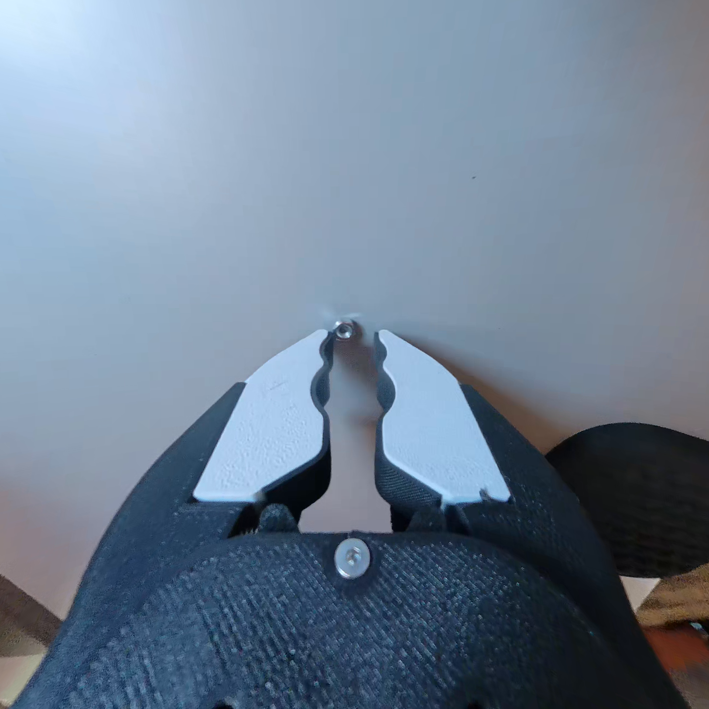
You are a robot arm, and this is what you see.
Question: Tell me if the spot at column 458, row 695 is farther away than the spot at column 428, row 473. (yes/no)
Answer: No.

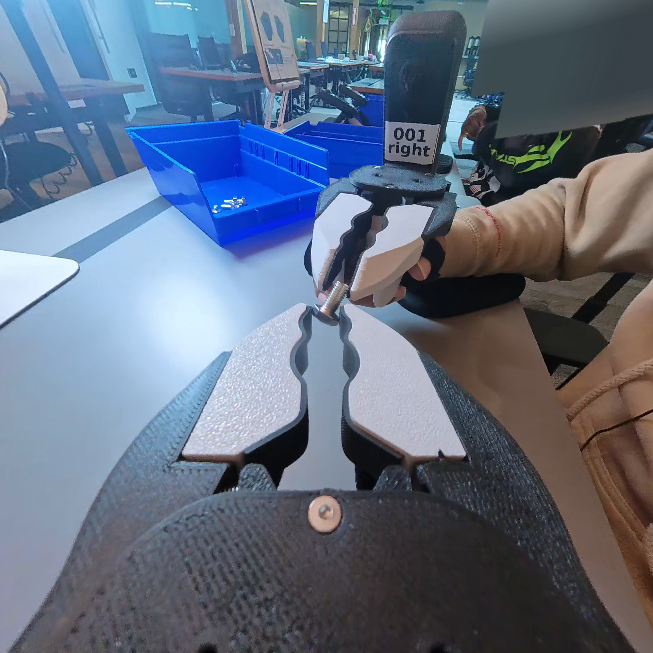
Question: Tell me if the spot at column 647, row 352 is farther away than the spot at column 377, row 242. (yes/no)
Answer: Yes.

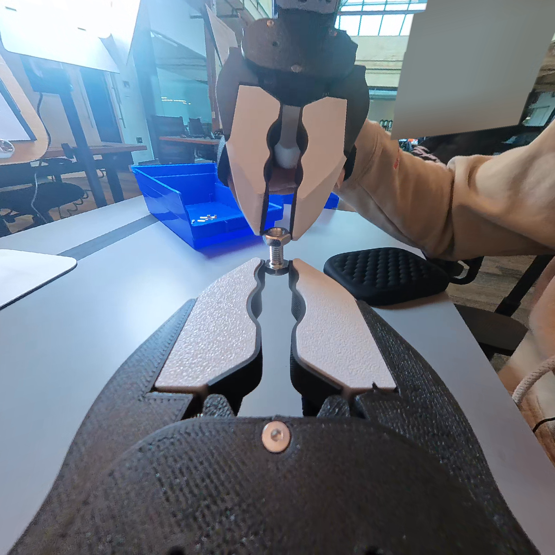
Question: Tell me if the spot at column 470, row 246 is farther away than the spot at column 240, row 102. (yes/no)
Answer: Yes.

